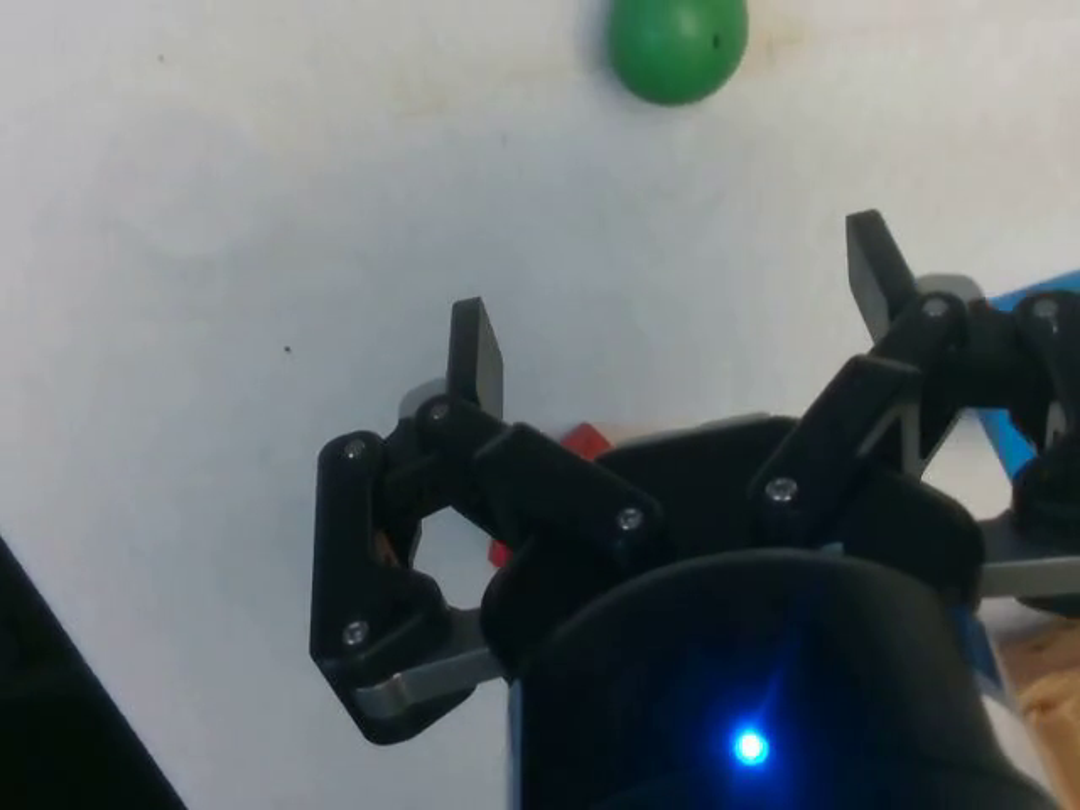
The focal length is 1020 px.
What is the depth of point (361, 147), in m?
0.359
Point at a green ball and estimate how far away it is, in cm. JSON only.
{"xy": [675, 44], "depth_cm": 29.0}
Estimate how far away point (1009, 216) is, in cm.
35.5
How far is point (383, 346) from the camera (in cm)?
40.4
